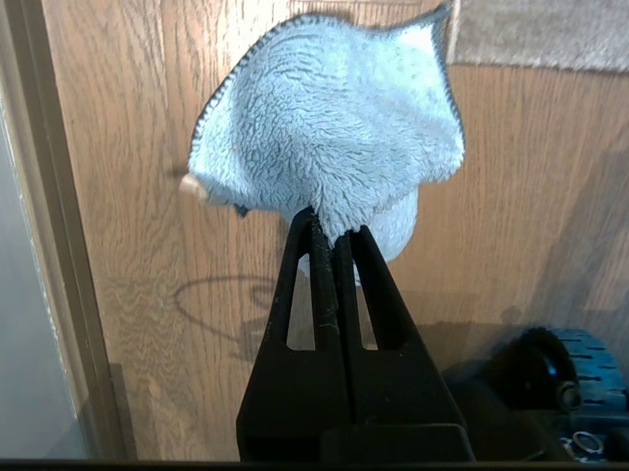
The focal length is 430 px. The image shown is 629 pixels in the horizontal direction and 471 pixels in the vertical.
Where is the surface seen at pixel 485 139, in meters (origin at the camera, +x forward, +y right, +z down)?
(0.479, 0.187, -0.105)

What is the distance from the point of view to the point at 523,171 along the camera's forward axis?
496 mm

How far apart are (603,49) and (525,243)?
0.22m

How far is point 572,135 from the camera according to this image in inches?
18.92

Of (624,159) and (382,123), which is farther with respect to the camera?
(624,159)

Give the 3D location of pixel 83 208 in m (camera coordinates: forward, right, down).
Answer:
(0.493, -0.274, -0.032)

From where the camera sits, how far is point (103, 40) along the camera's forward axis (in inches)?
16.51

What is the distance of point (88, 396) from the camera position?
54.3 centimetres

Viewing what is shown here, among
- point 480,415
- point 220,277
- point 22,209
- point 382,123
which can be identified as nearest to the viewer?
point 382,123

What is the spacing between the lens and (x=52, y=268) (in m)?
0.46

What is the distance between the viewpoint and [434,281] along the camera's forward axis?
1.814 ft

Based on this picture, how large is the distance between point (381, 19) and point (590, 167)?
289 mm

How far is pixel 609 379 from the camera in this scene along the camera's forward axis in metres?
0.47

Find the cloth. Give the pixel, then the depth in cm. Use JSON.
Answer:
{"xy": [329, 144], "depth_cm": 12.8}

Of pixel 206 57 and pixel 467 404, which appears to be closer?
pixel 206 57

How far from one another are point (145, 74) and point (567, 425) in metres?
0.54

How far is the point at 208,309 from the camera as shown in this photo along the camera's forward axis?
0.56 m

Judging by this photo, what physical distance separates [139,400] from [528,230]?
0.59 metres
